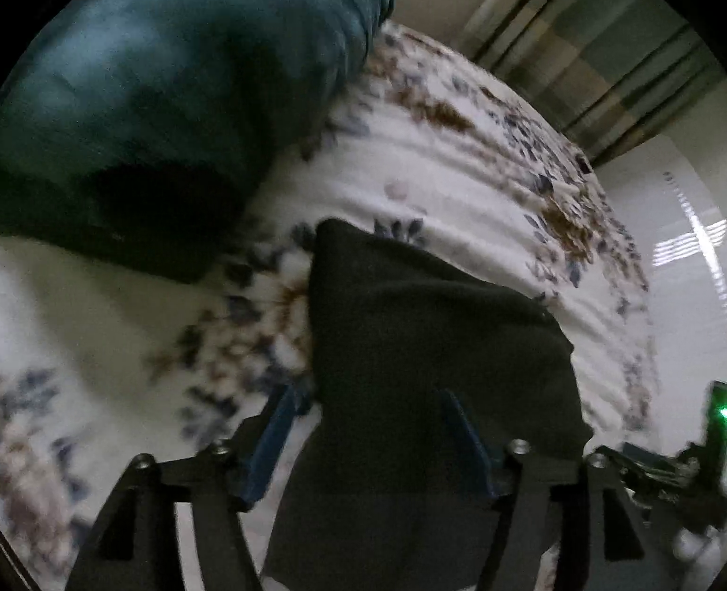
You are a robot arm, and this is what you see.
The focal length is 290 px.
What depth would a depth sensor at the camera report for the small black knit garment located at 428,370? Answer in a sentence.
The depth is 183 mm.
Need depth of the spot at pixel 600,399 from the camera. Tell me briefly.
Approximately 312 mm.
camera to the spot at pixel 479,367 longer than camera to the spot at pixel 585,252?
Nope.
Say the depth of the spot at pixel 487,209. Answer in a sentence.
That's 338 mm.
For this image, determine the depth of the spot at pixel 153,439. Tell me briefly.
133 mm or so.
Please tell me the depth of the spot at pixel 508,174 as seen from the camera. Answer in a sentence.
It's 403 mm away.
